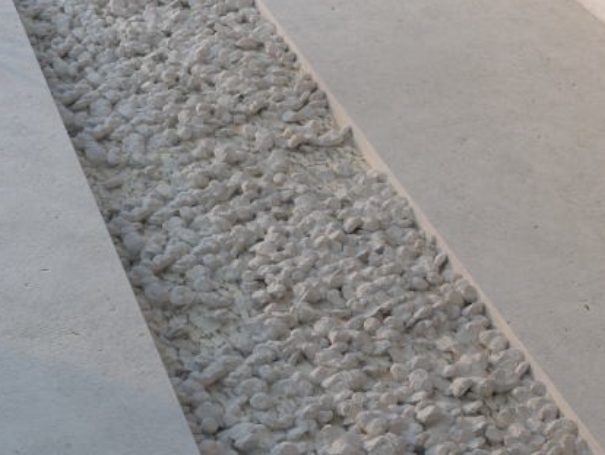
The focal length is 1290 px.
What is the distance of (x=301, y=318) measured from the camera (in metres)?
3.01

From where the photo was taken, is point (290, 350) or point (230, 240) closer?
point (290, 350)

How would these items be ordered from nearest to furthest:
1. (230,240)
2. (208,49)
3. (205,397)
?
(205,397) < (230,240) < (208,49)

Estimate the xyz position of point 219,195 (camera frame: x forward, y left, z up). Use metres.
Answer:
(3.42, 0.22, 0.08)

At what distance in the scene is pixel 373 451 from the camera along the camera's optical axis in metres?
2.62

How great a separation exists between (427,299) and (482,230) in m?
0.33

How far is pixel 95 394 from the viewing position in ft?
8.39

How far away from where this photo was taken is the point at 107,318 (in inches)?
109

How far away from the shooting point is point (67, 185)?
3211mm

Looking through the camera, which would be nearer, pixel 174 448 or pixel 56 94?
pixel 174 448

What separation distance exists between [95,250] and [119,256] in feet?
0.51

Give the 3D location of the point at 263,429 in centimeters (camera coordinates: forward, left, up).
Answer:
(263, 8, -41)

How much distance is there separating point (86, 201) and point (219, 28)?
50.6 inches

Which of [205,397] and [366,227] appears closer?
[205,397]

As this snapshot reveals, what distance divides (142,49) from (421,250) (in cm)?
129

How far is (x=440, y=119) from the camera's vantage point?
12.6 feet

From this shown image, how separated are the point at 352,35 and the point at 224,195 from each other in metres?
1.03

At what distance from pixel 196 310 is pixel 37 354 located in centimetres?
49

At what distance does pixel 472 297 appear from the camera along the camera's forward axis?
3.14m

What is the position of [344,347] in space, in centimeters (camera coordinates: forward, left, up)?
(291, -9, -27)

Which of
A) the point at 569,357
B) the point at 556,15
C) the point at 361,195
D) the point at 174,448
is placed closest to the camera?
the point at 174,448

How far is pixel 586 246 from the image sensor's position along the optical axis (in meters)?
3.34

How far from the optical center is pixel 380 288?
10.2ft
